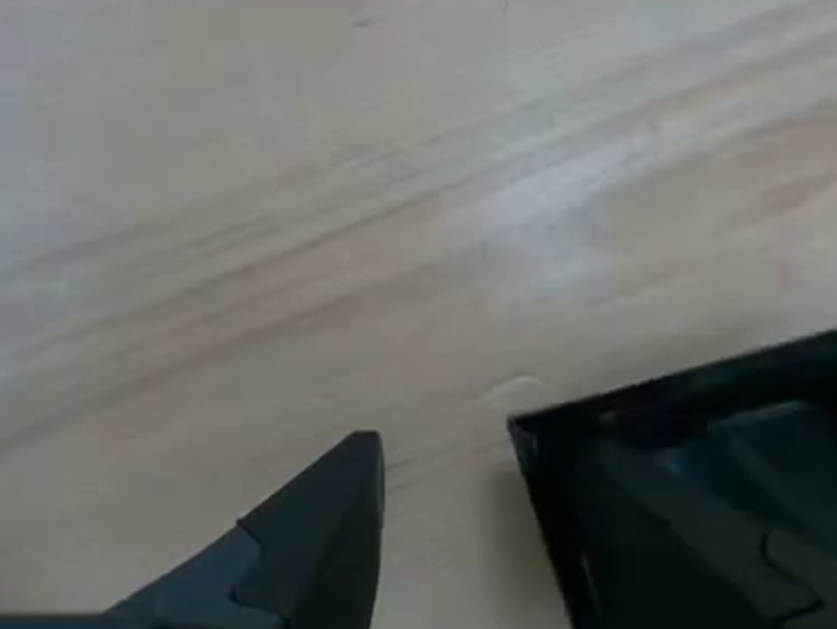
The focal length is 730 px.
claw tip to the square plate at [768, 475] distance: 0.04 meters.
